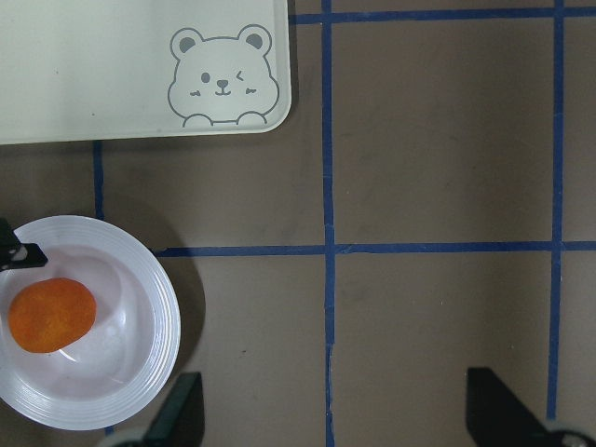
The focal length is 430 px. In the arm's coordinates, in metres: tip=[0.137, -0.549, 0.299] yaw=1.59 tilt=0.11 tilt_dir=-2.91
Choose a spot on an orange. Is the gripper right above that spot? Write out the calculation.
Orange: pixel (52, 312)
Going straight down, the gripper lands at: (319, 277)
Error right in the picture ~ -0.248 m
Error up in the picture ~ -0.018 m
Picture right, in the arm's axes = (cos(yaw), sin(yaw)) = (cos(1.59), sin(1.59)) = (-0.019, 1.000)
Picture up, in the arm's axes = (-sin(yaw), cos(yaw)) = (-1.000, -0.019)
Move = error right * picture right + error up * picture up = -0.248 * (-0.019, 1.000) + (-0.018) * (-1.000, -0.019) = (0.023, -0.248) m
New position = tip + move = (0.137, -0.549) + (0.023, -0.248) = (0.160, -0.797) m
Distance to move = sqrt(0.023**2 + (-0.248)**2) = 0.249 m
Lined up (within 0.02 m)? 0.249 >= 0.02, so no
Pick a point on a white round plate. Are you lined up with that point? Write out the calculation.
White round plate: pixel (88, 386)
Going straight down, the gripper lands at: (319, 277)
Error right in the picture ~ -0.252 m
Error up in the picture ~ -0.110 m
Picture right, in the arm's axes = (cos(yaw), sin(yaw)) = (cos(1.59), sin(1.59)) = (-0.019, 1.000)
Picture up, in the arm's axes = (-sin(yaw), cos(yaw)) = (-1.000, -0.019)
Move = error right * picture right + error up * picture up = -0.252 * (-0.019, 1.000) + (-0.110) * (-1.000, -0.019) = (0.115, -0.250) m
New position = tip + move = (0.137, -0.549) + (0.115, -0.250) = (0.252, -0.799) m
Distance to move = sqrt(0.115**2 + (-0.250)**2) = 0.275 m
Lined up (within 0.02 m)? 0.275 >= 0.02, so no
